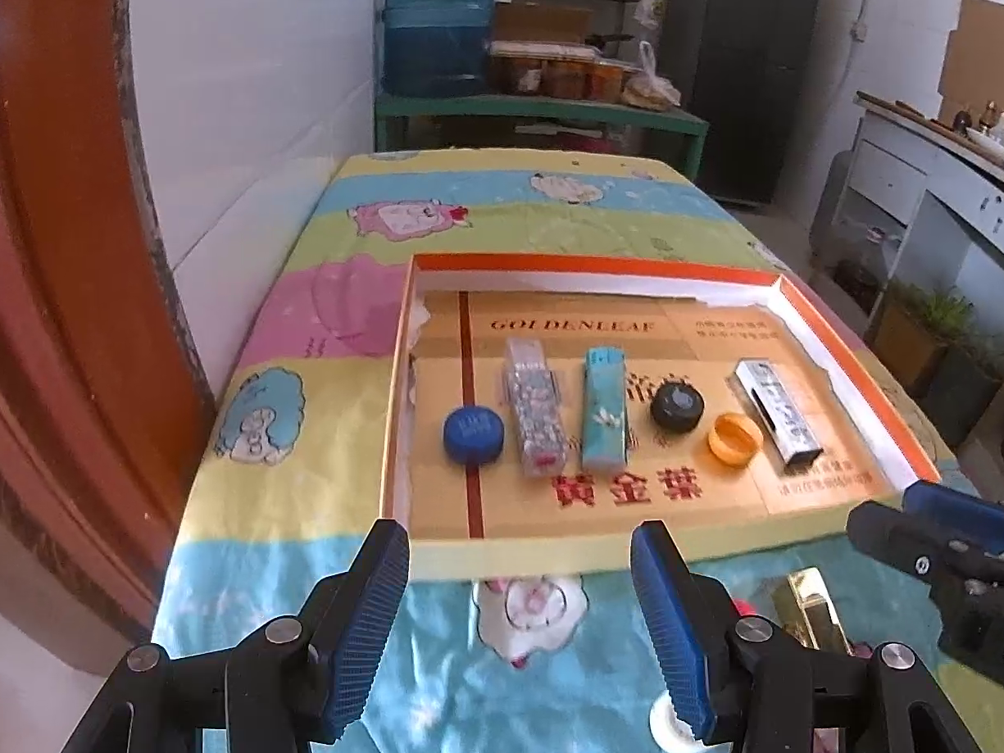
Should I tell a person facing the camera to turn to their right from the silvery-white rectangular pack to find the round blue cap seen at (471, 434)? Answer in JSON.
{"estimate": "yes"}
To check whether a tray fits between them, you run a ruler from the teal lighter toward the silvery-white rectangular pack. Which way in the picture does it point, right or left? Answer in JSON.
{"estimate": "right"}
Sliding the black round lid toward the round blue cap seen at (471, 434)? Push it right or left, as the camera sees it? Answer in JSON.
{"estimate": "left"}
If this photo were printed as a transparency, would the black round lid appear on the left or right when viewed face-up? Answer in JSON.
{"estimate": "right"}
